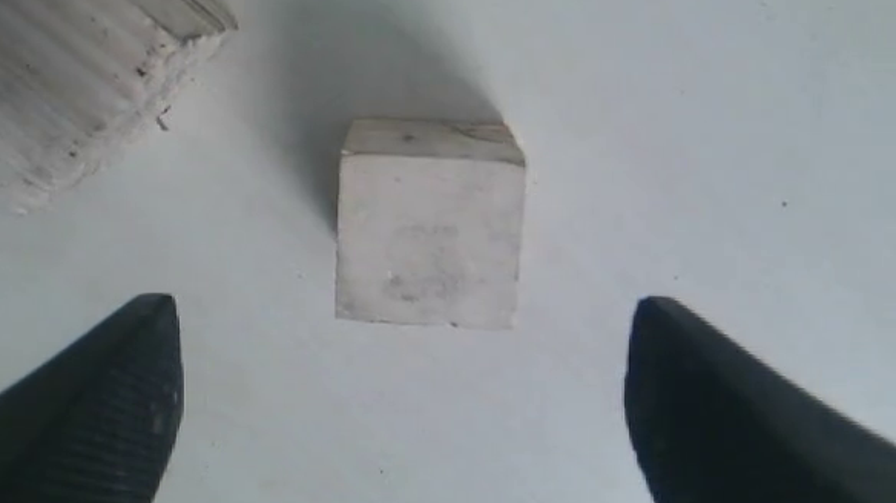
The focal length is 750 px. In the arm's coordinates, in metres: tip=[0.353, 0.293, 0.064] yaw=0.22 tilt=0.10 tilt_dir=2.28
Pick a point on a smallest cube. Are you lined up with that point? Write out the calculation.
Smallest cube: pixel (430, 216)
Where the gripper would land: (406, 238)
Error right in the image ≈ 0.005 m
Error up in the image ≈ 0.005 m
Image right, in the arm's axes = (cos(yaw), sin(yaw)) = (cos(0.22), sin(0.22)) = (0.976, 0.218)
Image up, in the arm's axes = (-sin(yaw), cos(yaw)) = (-0.218, 0.976)
Move = error right · image right + error up · image up = 0.005 · (0.976, 0.218) + 0.005 · (-0.218, 0.976) = (0.004, 0.006) m
Goal = tip + move = (0.353, 0.293) + (0.004, 0.006) = (0.357, 0.299) m
Distance to move = √(0.004² + 0.006²) = 0.007 m
Lined up (within 0.02 m)? 0.007 < 0.02, so yes
